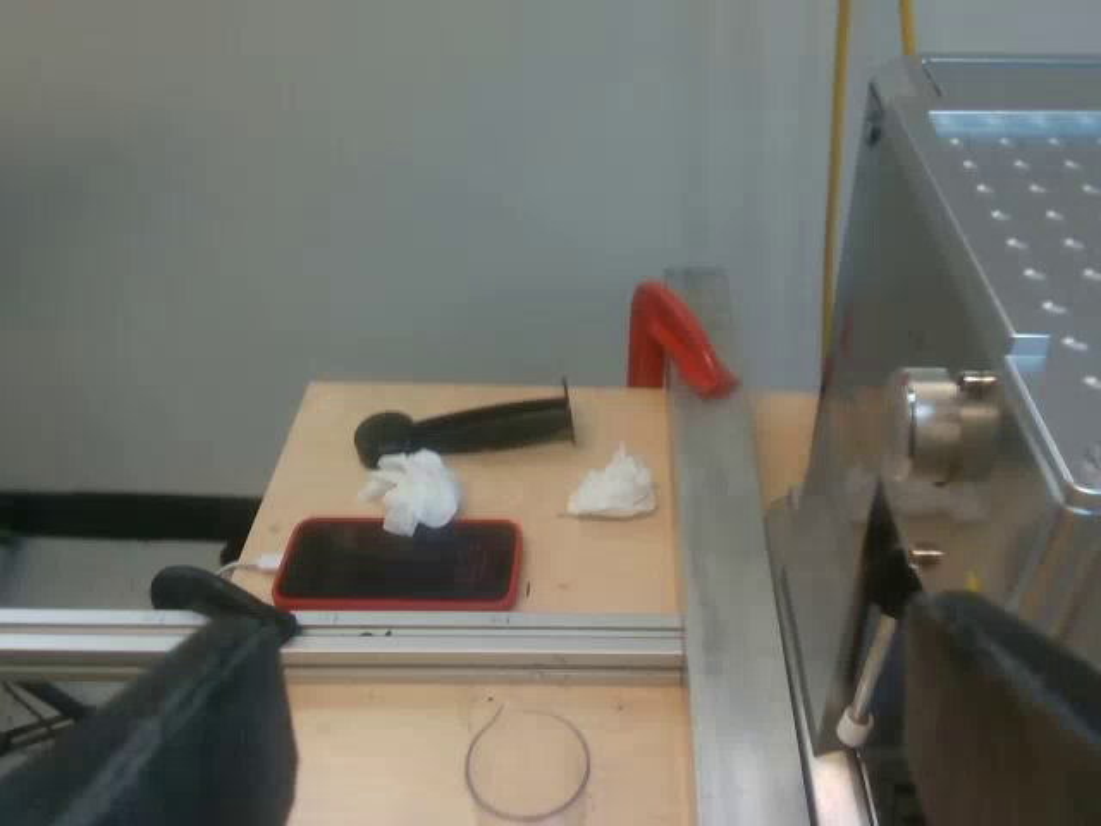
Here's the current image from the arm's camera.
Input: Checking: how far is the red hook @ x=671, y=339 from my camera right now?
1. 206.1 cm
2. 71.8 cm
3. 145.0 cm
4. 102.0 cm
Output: 2
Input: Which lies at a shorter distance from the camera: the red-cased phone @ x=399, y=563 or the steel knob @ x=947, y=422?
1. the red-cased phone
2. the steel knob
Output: 2
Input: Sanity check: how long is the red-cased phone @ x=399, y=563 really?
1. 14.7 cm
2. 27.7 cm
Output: 1
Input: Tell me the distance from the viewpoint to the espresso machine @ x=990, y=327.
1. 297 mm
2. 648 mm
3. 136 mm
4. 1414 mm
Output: 1
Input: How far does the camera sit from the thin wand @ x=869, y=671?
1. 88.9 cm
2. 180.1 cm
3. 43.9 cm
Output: 3
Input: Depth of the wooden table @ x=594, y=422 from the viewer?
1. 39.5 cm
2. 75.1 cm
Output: 2
